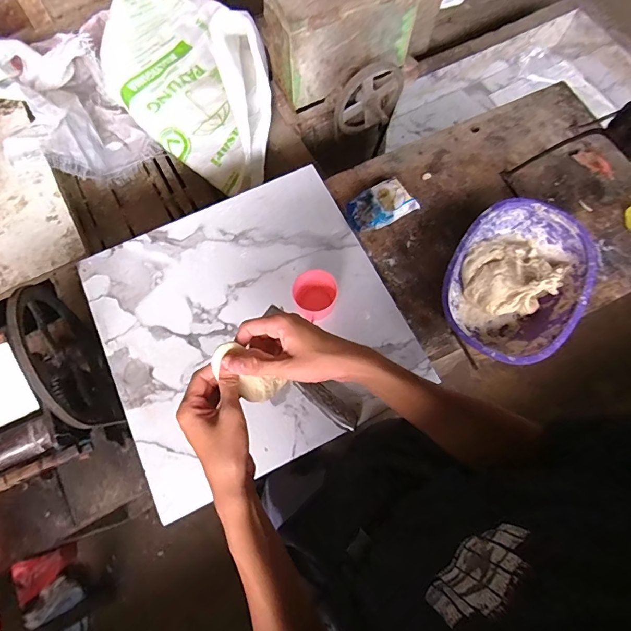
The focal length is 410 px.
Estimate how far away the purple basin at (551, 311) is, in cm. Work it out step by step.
Edge pixels: (558, 207), (484, 355)
Actual span ≈ 29.3 cm
Span in the image = sqrt((558 - 484)^2 + (355 - 207)^2) = 165 px
Depth = focal length * actual span / span in the image = 410 * 29.3 / 165 = 72.8 cm
